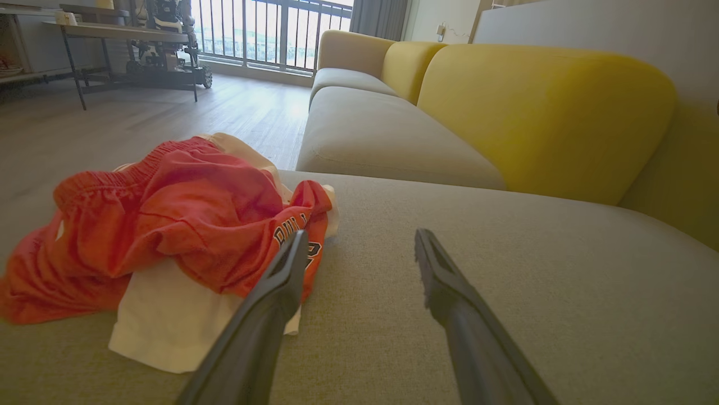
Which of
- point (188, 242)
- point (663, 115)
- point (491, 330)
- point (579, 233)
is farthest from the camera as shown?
point (663, 115)

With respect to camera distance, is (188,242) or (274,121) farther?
(274,121)

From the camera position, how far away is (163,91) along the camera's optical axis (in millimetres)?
2282

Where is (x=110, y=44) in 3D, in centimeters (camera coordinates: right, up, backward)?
(-213.8, 145.7, -221.7)

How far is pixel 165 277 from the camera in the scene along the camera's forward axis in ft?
0.662

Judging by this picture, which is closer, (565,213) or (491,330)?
(491,330)

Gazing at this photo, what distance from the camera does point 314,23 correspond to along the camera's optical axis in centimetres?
345.9

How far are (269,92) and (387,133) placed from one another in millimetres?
2585

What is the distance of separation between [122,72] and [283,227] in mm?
3248

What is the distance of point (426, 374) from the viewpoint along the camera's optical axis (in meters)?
0.205

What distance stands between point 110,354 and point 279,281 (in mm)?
197

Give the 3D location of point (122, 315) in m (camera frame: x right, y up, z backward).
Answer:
(-0.164, -0.069, -0.182)

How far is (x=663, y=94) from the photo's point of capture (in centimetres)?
62.1

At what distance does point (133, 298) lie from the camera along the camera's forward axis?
190mm

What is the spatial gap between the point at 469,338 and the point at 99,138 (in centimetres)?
189.1

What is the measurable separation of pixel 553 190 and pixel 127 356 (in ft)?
2.938

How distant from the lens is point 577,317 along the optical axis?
0.271 metres

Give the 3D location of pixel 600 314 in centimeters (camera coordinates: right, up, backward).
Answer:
(25.3, -10.5, -27.9)

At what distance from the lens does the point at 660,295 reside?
12.67 inches

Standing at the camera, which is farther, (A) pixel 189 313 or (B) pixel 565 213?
(B) pixel 565 213

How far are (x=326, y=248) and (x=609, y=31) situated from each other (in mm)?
1186

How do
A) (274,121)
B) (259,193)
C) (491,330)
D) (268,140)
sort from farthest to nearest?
(274,121), (268,140), (259,193), (491,330)

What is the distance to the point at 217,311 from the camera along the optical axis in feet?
0.666
